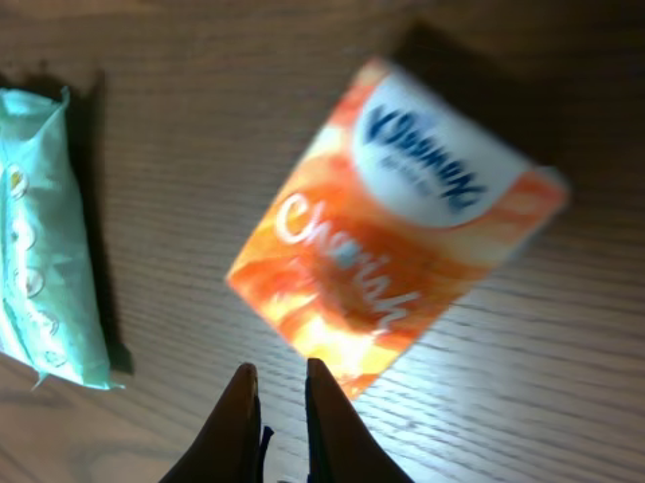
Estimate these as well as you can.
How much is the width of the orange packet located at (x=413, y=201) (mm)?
52 mm
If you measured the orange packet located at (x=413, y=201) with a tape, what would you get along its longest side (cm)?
7 cm
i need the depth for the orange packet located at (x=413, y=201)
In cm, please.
10 cm
